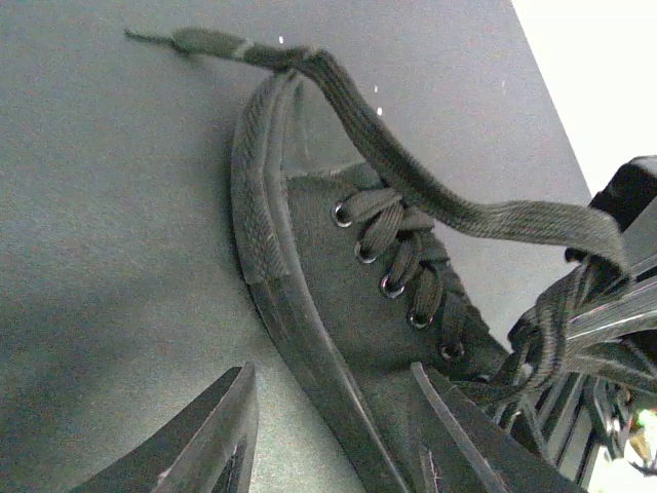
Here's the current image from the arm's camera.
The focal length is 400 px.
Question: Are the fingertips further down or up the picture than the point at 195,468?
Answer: Up

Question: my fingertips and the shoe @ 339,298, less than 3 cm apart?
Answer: No

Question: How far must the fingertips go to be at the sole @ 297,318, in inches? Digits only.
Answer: 2.0

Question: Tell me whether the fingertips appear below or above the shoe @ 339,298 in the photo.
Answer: Below

